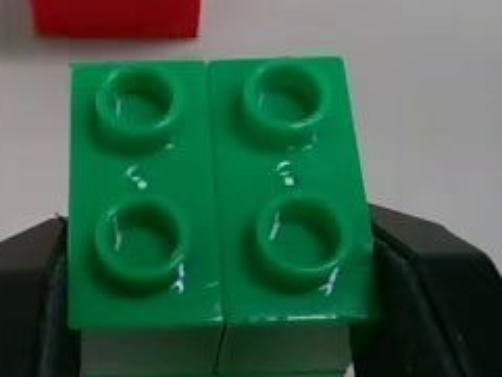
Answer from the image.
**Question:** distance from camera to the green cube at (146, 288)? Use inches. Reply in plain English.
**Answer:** The camera is separated from the green cube at (146, 288) by 3.2 in.

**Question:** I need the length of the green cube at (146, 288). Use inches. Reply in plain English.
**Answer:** Judging from the image, the green cube at (146, 288) is about 1.4 in long.

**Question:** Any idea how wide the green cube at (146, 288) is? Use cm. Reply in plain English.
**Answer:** Edge to edge, the green cube at (146, 288) spans 1.5 cm.

